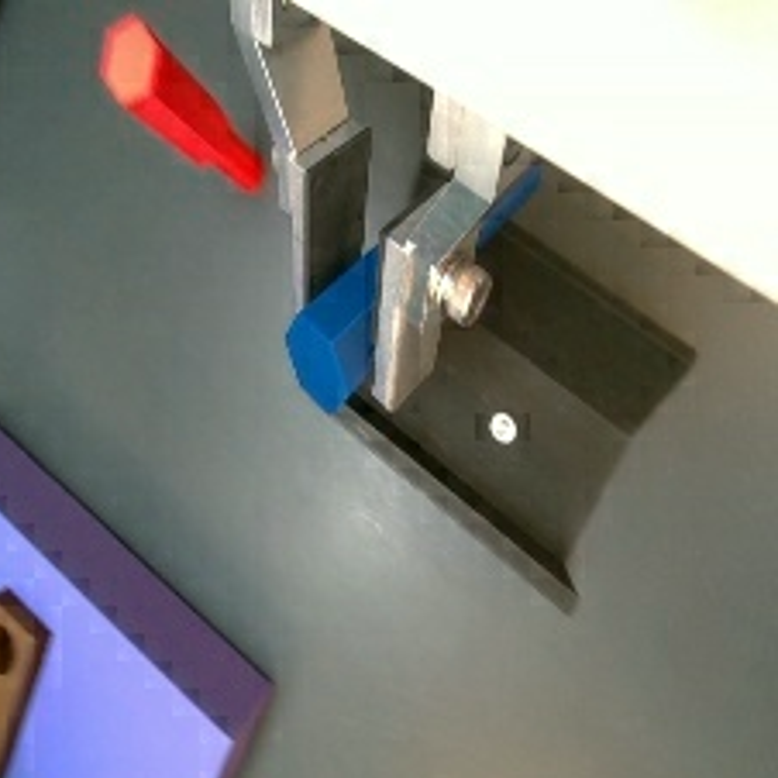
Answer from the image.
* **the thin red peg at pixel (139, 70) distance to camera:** 7.3 inches
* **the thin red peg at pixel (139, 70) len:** 3.8 inches
